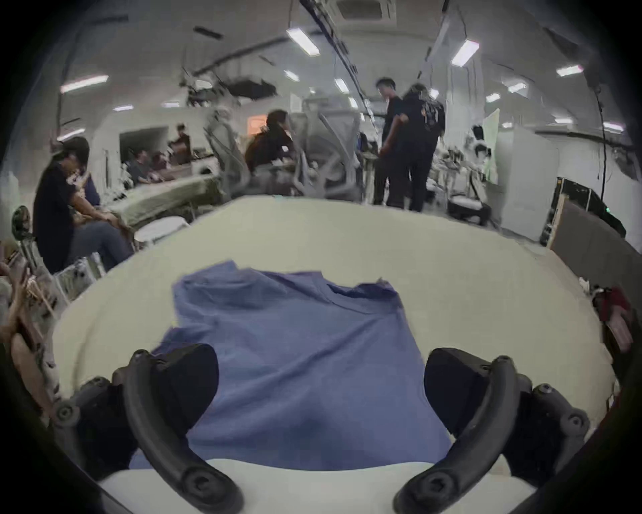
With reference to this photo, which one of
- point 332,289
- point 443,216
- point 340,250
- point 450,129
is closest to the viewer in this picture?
point 332,289

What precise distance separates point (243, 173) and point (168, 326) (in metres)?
1.31

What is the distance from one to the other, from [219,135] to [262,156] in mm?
398

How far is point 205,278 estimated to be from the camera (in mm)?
333

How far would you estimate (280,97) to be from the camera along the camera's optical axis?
479.3cm

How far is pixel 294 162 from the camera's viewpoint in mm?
1228

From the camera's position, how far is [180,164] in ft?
6.96

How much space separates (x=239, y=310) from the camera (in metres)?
0.29

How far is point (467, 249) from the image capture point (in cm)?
53.1

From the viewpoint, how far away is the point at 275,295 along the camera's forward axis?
320 millimetres

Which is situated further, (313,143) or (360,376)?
(313,143)

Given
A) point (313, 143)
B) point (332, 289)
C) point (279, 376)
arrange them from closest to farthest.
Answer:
point (279, 376)
point (332, 289)
point (313, 143)

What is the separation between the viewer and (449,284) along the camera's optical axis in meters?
0.37

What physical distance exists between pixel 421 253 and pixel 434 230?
0.24 m

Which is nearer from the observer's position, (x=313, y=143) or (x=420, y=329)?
(x=420, y=329)

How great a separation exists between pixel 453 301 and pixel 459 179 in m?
3.47

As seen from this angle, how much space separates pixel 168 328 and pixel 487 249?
95.1 cm

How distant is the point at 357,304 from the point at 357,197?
106.3cm

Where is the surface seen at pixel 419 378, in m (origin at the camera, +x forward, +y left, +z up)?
(0.194, -0.127, -0.158)

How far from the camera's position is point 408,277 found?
399 millimetres

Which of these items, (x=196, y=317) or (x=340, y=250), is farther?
(x=340, y=250)

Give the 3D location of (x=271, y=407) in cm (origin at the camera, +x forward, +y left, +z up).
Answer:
(15.8, 5.4, -16.1)

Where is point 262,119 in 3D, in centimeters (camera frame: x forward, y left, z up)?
(526.0, 202.3, 478.0)
